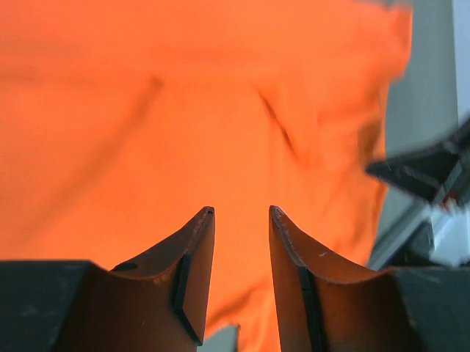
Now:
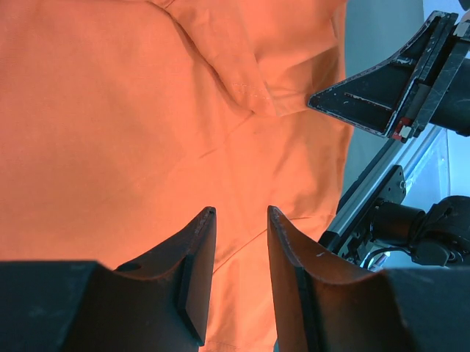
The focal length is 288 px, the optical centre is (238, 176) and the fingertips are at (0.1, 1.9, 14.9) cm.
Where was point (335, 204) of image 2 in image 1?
[370, 249]
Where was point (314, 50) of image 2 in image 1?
[361, 120]
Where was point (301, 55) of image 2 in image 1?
[351, 124]
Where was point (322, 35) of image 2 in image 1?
[368, 109]
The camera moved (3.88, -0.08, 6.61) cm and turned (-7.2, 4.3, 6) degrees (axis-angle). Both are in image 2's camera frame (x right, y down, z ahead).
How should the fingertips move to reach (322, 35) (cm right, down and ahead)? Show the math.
Same point in image 1: (368, 109)
Lens distortion: small
Corrected for the turn = (368, 109) rotated by (7.2, -4.3, -6) degrees = (338, 60)
Parallax in y = 60 - 35 = 25 px
Pixels from centre = 60 - 176 = -116 px
Depth = (focal length * move down - pixels from centre * move ahead) / parallax = (288 * (-0.08) - (-116) * 6.61) / 25 = (-23.04 - (-766.76)) / 25 = 743.72 / 25 = 29.7 cm
Right of the camera: about 8.8 cm
Down from the camera: about -14.8 cm
Offset = (right, down, depth) - fingertips = (8.8, -14.8, 29.7) - (0.1, 1.9, 14.9) = (8.7, -16.7, 14.8) cm
Between the fingers? no
